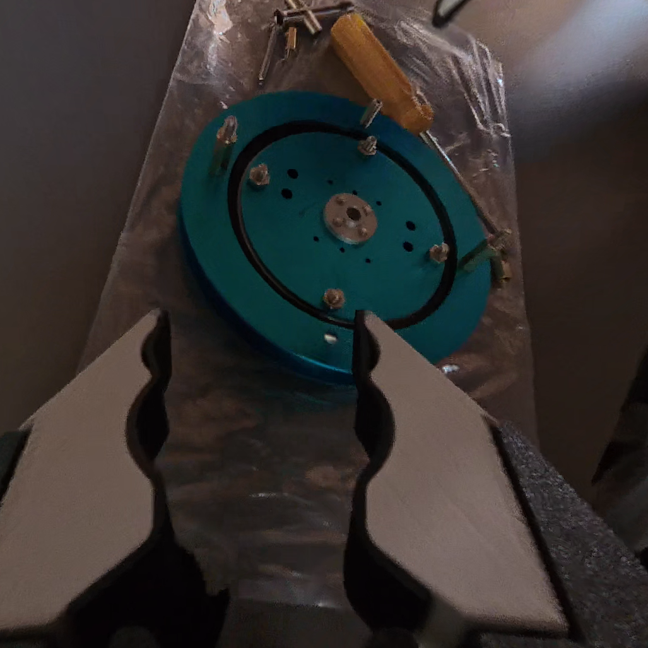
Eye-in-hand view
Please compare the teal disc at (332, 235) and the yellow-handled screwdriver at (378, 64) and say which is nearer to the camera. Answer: The teal disc
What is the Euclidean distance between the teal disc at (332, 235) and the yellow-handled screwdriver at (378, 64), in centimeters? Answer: Approximately 12.0 centimeters
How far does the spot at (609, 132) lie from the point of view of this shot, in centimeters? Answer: Approximately 34.3 centimeters
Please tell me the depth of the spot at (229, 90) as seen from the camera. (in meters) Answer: Approximately 0.229 meters
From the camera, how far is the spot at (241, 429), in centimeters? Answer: Approximately 16.5 centimeters
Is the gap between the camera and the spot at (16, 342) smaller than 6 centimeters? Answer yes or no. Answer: No
